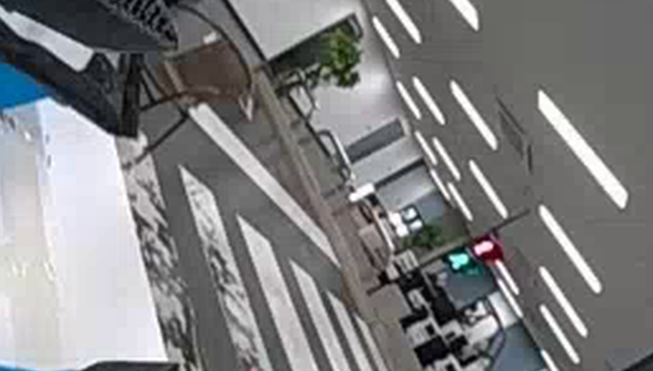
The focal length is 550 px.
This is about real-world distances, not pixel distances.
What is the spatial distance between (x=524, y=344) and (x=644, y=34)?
8.51 meters

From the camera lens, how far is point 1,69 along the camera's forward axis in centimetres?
53.1

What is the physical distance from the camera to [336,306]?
5.72 m

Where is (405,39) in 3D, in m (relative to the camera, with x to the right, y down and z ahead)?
(1.189, -2.178, 8.226)

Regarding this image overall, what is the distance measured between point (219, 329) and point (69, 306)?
2339 millimetres

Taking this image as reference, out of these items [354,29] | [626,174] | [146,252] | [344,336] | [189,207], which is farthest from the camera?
[354,29]

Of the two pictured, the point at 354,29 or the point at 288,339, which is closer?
the point at 288,339

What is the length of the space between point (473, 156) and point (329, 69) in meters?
2.81

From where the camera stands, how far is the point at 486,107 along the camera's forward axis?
6.57 metres

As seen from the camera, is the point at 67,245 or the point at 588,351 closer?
the point at 67,245

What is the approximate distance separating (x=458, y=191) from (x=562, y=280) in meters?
2.50

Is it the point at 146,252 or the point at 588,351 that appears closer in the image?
the point at 146,252

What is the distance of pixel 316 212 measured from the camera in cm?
740.4

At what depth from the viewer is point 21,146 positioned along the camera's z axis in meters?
0.59

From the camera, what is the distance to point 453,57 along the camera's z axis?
682.3 cm

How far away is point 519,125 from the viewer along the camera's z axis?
580.0 centimetres

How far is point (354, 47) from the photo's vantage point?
9096mm

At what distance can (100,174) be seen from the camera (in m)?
0.72

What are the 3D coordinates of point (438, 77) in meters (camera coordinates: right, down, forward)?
(1.588, -1.522, 7.725)

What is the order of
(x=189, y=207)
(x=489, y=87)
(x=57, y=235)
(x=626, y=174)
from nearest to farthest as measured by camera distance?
(x=57, y=235) → (x=189, y=207) → (x=626, y=174) → (x=489, y=87)

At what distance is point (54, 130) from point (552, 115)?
464.6 cm

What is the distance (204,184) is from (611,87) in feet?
9.28

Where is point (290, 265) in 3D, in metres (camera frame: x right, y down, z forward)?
(-0.294, 0.690, 4.771)
